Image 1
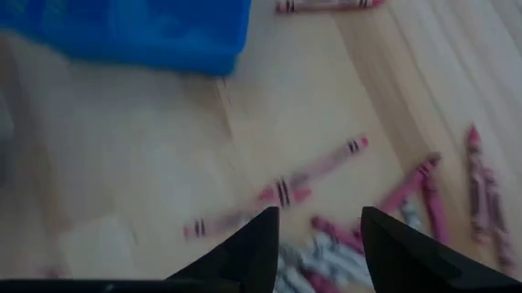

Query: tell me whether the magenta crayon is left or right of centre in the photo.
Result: Right.
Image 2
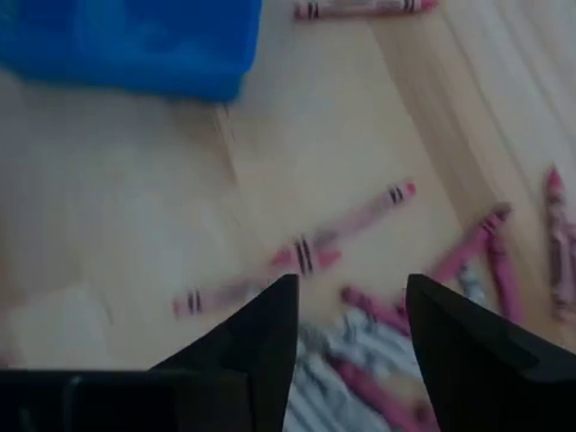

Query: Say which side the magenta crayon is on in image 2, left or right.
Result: Right.
